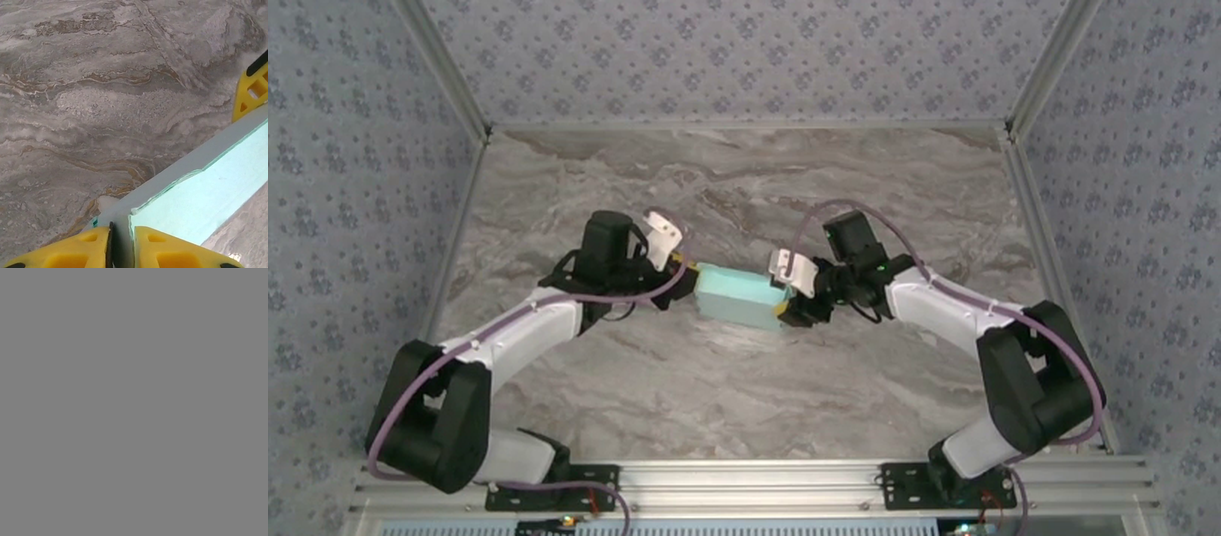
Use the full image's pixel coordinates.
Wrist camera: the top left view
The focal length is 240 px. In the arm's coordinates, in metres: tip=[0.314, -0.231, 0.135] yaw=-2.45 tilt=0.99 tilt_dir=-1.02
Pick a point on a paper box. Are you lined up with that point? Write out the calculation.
Paper box: pixel (215, 186)
Spot straight below the gripper: (122, 239)
Offset right in the image: about 0.054 m
Offset up in the image: about 0.033 m
Image right, in the arm's axes = (cos(yaw), sin(yaw)) = (cos(-2.45), sin(-2.45)) = (-0.770, -0.638)
Image up, in the arm's axes = (-sin(yaw), cos(yaw)) = (0.638, -0.770)
Move = offset right * image right + offset up * image up = 0.054 * (-0.770, -0.638) + 0.033 * (0.638, -0.770) = (-0.021, -0.060) m
Goal = tip + move = (0.314, -0.231) + (-0.021, -0.060) = (0.293, -0.291) m
Distance to move = sqrt((-0.021)^2 + (-0.060)^2) = 0.064 m
Lined up (within 0.02 m)? 0.064 >= 0.02, so no
